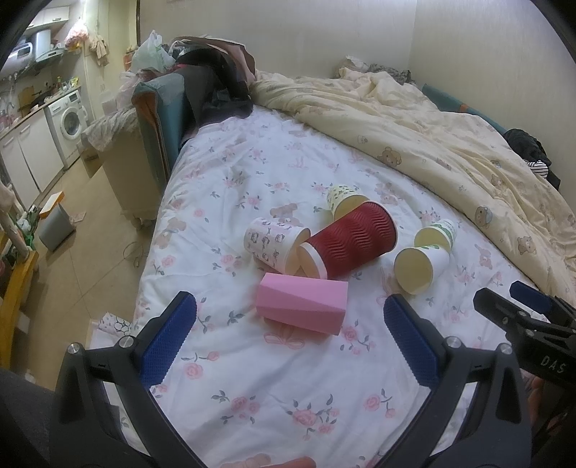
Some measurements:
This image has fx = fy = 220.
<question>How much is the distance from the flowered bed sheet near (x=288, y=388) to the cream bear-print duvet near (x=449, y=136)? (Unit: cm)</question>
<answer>93.4 cm</answer>
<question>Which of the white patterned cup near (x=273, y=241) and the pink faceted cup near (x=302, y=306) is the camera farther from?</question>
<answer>The white patterned cup</answer>
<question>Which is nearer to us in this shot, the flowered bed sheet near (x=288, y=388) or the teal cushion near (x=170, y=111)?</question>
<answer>The flowered bed sheet</answer>
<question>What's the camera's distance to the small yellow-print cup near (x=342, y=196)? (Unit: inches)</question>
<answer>13.9 in</answer>
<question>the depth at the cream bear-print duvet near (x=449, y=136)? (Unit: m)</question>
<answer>0.636 m</answer>
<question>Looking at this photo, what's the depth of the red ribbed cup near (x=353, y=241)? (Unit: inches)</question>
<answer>10.7 in</answer>
